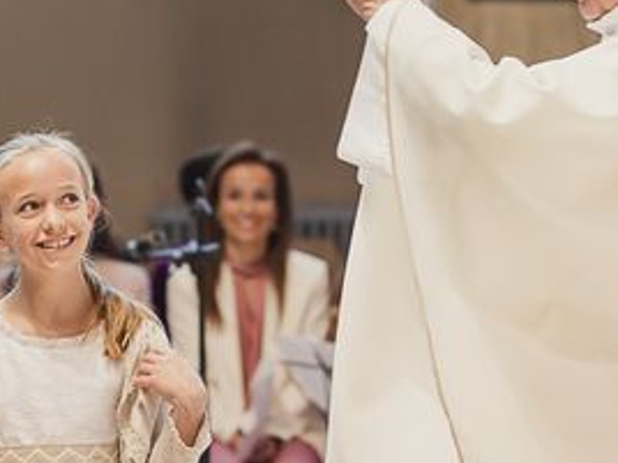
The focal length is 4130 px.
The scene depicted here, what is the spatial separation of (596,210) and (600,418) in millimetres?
296

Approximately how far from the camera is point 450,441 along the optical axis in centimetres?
585

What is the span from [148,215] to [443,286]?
12948mm

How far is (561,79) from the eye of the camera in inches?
227

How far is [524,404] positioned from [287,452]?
5.10 metres

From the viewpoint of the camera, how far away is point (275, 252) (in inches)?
443

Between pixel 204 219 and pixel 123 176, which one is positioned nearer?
pixel 204 219

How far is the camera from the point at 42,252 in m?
6.35

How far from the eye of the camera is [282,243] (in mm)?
11228

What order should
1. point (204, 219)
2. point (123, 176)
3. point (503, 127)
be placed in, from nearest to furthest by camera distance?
1. point (503, 127)
2. point (204, 219)
3. point (123, 176)

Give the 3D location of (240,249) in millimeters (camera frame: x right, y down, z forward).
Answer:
(-185, 50, 11263)

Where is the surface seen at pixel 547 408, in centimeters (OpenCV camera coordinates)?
(34, 25, 582)

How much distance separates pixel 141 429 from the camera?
640cm

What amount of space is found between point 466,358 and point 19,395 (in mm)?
934

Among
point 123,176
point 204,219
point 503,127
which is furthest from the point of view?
point 123,176

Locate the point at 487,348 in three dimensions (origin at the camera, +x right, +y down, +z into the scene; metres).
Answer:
(0.25, 0.16, 5.80)

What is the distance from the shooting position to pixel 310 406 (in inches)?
433

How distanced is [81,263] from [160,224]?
38.8ft

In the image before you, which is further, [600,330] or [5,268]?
[5,268]

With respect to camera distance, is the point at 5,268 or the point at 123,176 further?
the point at 123,176

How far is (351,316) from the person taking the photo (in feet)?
19.5

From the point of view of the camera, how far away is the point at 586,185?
576 centimetres

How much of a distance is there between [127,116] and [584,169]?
1352cm
